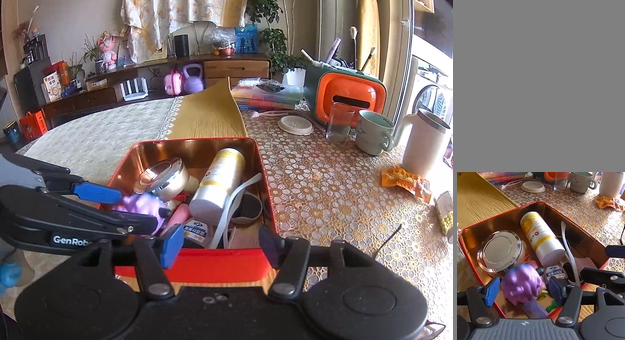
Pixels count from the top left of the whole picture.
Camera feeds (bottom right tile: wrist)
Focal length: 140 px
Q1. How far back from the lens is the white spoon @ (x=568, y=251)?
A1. 8.3 inches

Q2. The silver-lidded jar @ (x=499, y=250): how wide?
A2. 3.0 inches

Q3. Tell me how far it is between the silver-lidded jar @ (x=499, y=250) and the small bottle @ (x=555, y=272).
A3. 3.6 inches

